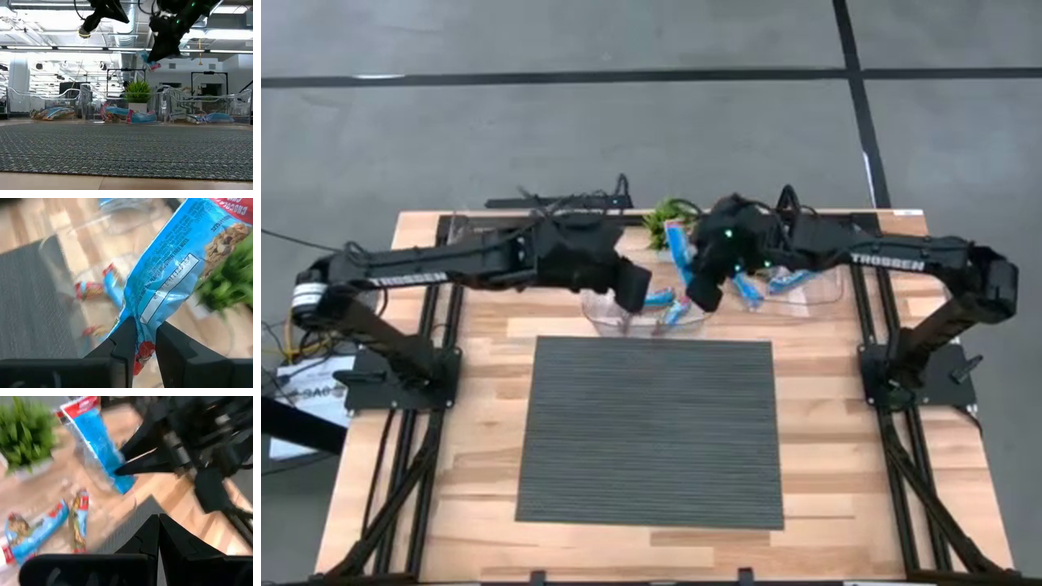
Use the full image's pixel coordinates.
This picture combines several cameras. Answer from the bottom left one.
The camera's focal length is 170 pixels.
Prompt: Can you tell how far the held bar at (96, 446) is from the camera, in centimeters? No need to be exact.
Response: Roughly 17 cm.

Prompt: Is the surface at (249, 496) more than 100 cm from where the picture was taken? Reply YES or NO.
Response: YES

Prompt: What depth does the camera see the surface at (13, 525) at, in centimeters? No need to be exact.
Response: 30 cm, roughly.

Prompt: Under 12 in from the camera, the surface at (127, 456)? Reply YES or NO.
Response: YES

